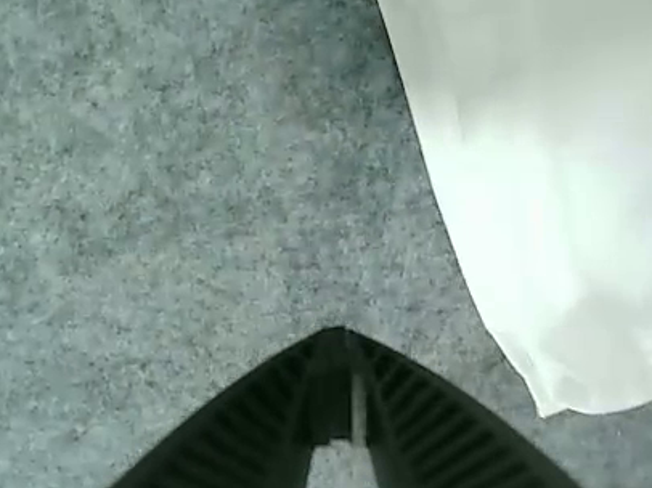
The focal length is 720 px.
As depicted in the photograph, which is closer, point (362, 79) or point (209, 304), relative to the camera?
point (362, 79)

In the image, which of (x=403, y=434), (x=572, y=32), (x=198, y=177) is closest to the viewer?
(x=403, y=434)

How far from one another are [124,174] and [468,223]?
0.087m

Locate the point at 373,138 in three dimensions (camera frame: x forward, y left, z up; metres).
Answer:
(0.175, -0.011, 0.026)

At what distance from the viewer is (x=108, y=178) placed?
0.186 m

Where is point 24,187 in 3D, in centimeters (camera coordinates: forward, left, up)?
(18.9, 7.5, 1.4)

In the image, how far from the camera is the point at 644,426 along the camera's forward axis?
0.195 metres

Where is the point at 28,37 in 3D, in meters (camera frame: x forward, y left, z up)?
(0.176, 0.069, 0.048)

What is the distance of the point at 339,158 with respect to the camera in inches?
7.00

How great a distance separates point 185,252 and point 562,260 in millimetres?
97

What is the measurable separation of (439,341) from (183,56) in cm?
9.6

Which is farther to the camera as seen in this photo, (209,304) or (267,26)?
(209,304)

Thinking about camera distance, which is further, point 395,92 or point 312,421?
point 395,92

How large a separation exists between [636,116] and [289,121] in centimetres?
8.3

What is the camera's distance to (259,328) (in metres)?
0.196

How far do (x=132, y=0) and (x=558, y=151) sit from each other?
0.106 m

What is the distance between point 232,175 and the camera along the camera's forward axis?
18.2 centimetres

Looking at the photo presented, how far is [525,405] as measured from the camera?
0.196 m

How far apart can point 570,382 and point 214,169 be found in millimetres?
109

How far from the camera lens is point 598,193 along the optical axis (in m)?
0.173

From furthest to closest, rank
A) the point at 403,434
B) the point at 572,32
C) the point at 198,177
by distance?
the point at 198,177 → the point at 572,32 → the point at 403,434

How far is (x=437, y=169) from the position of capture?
0.176m

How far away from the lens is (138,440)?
212 mm
